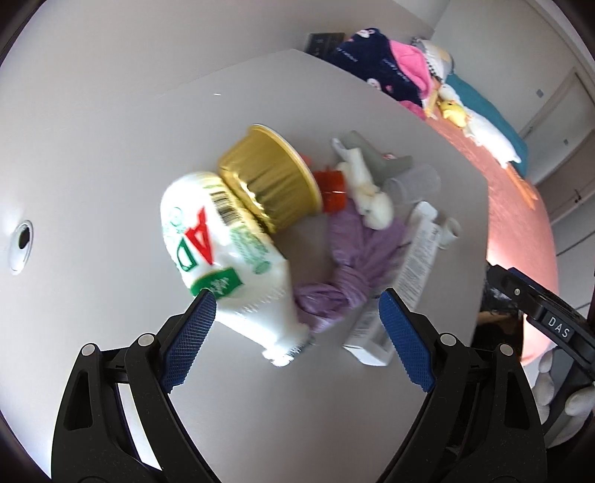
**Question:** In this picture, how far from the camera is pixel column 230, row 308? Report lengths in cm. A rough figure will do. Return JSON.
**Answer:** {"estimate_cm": 12}

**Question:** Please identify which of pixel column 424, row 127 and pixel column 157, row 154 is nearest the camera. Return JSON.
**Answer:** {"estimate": "pixel column 157, row 154"}

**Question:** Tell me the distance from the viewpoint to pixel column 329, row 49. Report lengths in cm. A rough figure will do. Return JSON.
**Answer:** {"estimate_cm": 45}

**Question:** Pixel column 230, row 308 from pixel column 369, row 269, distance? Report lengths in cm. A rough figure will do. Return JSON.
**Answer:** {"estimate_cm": 11}

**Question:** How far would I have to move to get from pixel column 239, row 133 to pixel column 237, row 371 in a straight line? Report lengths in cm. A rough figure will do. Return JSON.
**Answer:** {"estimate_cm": 22}

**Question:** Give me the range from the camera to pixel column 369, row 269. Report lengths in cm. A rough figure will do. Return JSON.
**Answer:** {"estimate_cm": 17}

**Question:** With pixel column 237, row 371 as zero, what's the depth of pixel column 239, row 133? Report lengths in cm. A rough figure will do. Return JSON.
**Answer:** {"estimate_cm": 9}

